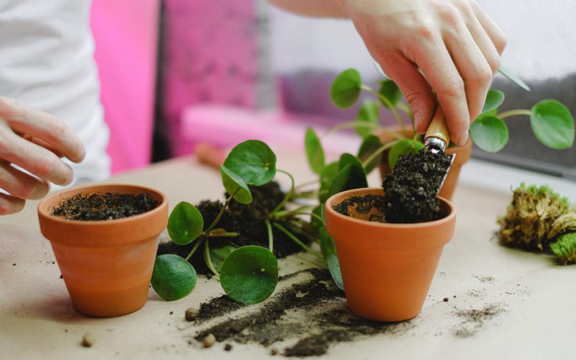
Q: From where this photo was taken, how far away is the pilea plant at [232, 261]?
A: Approx. 0.432 m
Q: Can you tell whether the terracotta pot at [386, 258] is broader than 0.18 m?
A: No
